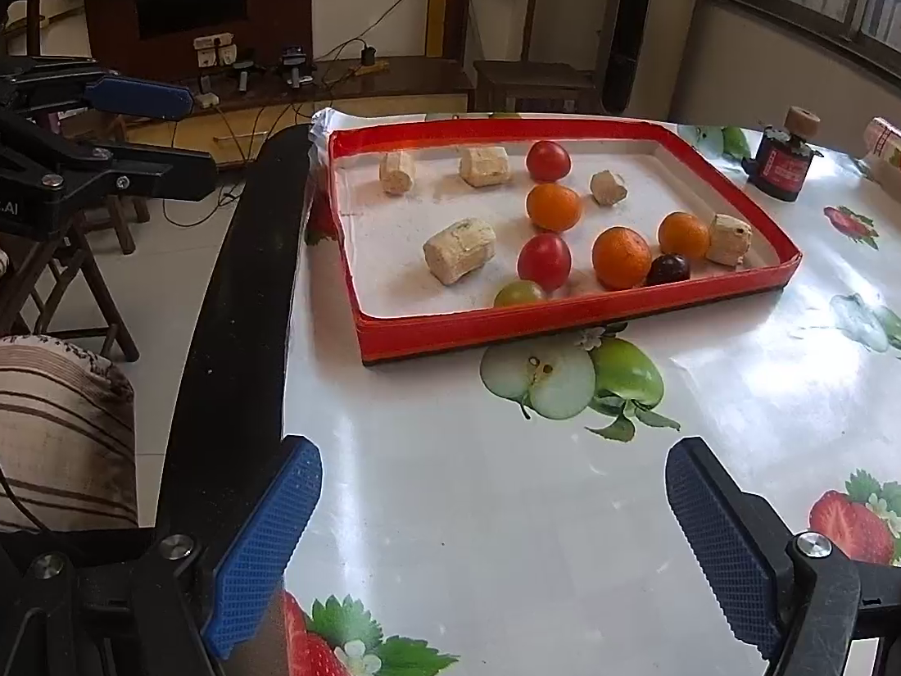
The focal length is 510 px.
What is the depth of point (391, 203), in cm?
33.1
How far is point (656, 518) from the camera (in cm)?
19.0
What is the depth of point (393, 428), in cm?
21.3
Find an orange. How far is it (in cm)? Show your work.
Pixel: (621, 253)
Endpoints: (592, 258), (650, 258)
Size in the image = 650 − 592 = 58 px
Actual size ≈ 3.4 cm
Depth = focal length × actual size / size in the image = 510 × 3.4 / 58 = 29.9 cm
